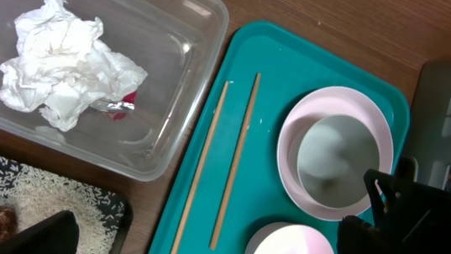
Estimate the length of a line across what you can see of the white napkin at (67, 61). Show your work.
Actual span ≈ 11.5 cm
Endpoints: (15, 108), (103, 30)
Span in the image = √((103 - 15)² + (108 - 30)²) = 118 px
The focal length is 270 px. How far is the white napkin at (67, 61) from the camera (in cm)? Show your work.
Depth = focal length · actual span / span in the image = 270 · 11.5 / 118 = 26.3 cm
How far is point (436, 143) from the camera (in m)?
0.38
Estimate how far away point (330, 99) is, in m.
0.39
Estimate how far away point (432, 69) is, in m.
0.42
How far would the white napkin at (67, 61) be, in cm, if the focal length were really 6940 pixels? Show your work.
Depth = focal length · actual span / span in the image = 6940 · 11.5 / 118 = 676.4 cm
